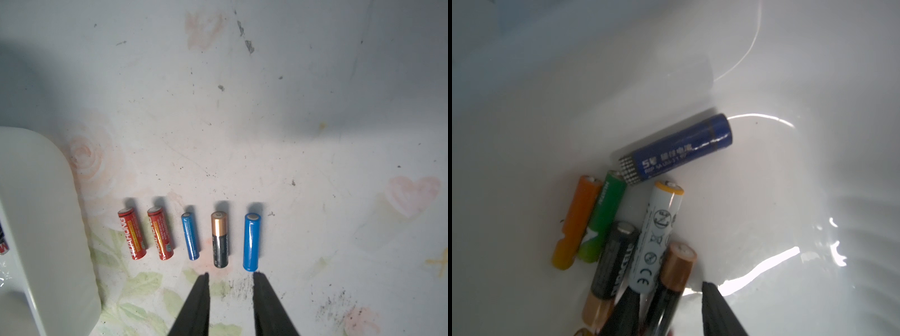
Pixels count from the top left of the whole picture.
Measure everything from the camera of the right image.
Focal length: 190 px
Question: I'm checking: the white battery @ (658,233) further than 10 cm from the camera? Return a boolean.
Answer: false

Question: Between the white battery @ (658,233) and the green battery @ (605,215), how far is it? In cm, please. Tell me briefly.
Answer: roughly 2.5 cm

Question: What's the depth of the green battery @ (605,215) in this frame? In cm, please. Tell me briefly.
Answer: About 8.5 cm.

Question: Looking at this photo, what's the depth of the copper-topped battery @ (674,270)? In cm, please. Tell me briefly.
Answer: 8.2 cm from the camera.

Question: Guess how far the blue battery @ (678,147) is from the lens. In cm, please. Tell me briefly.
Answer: Looks like 7.9 cm.

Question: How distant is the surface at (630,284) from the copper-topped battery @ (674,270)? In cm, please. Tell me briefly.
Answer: Just about 2.2 cm.

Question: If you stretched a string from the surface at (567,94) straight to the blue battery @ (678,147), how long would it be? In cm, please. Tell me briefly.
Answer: Looks like 5.4 cm.

